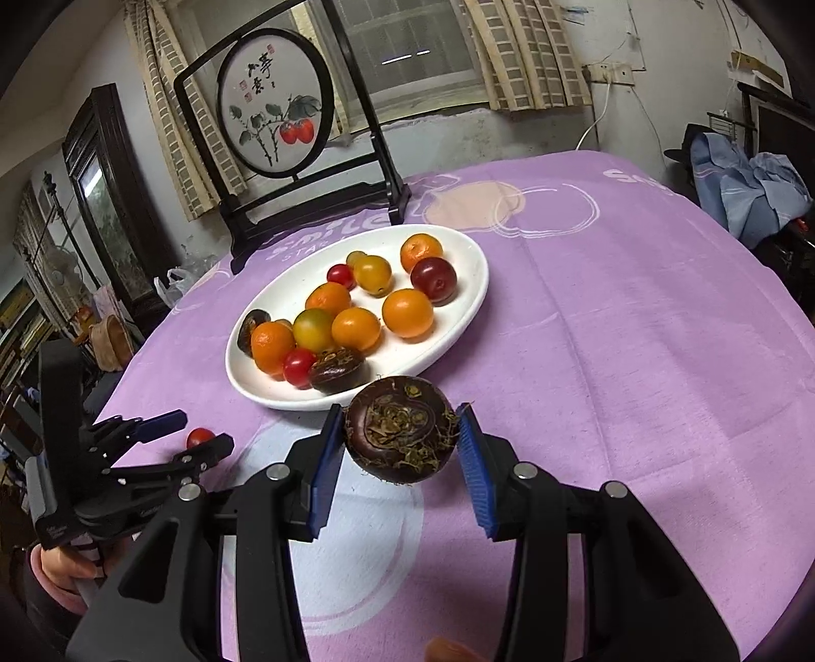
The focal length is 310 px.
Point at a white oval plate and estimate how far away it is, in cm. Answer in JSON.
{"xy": [284, 297], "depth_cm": 35.3}
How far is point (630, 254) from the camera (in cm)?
23.9
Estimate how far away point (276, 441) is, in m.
0.215
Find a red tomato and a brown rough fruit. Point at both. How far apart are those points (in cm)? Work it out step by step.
Red tomato: at (298, 359), depth ≈ 22.9 cm
Brown rough fruit: at (400, 421), depth ≈ 10.7 cm
Gap in the image plane ≈ 7.9 cm
Depth gap = 22.9 - 10.7 = 12.2 cm
Distance = sqrt(gap in the image plane^2 + depth gap^2) = sqrt(7.9^2 + 12.2^2) = 14.5 cm
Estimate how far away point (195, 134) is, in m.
0.428
